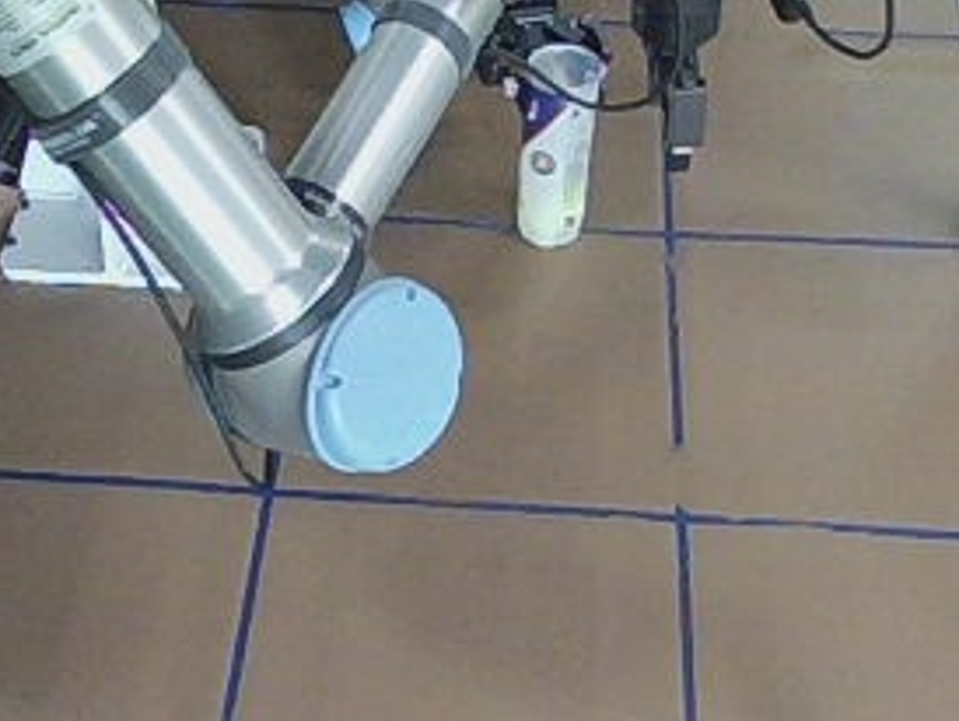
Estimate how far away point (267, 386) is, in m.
0.768
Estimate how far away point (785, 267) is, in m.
1.437
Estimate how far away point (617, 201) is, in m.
1.495
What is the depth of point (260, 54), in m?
1.645
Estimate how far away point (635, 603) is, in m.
1.180
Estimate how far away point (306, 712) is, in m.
1.115
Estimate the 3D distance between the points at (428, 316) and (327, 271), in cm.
7.3
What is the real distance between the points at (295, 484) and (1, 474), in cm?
28.8
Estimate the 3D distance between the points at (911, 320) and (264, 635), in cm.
77.5
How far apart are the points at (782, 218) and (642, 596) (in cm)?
54.9
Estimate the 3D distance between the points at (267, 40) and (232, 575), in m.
0.822
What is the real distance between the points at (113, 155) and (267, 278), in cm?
10.6
